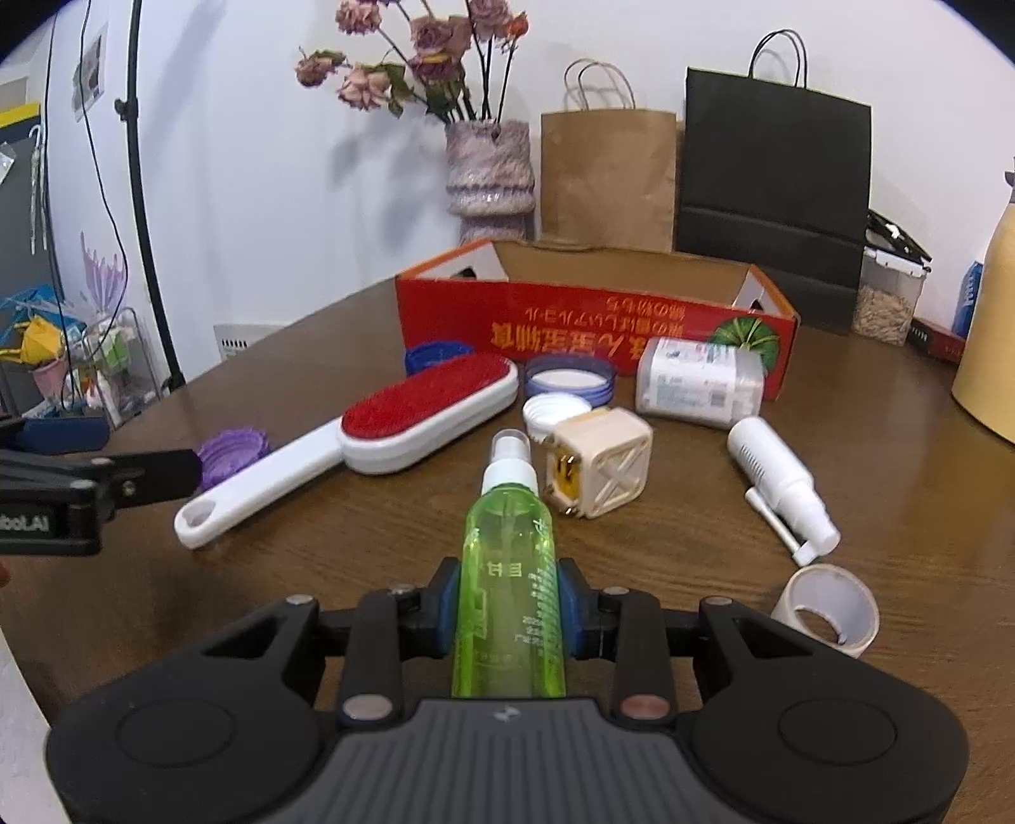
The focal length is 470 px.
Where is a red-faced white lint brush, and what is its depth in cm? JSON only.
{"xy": [375, 431], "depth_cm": 24.8}
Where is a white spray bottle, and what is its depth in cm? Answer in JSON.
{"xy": [778, 479], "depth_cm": 21.4}
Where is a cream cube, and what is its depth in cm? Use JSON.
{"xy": [603, 471], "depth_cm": 21.4}
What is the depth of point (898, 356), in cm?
44.5
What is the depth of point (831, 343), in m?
0.460
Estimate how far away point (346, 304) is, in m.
0.579
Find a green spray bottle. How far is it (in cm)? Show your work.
Pixel: (509, 558)
Edges: (461, 564), (556, 564)
Span in pixels = 556 - 461 = 95 px
True span ≈ 2.7 cm
Distance from the camera = focal length · true span / span in pixels = 470 · 2.7 / 95 = 13.4 cm
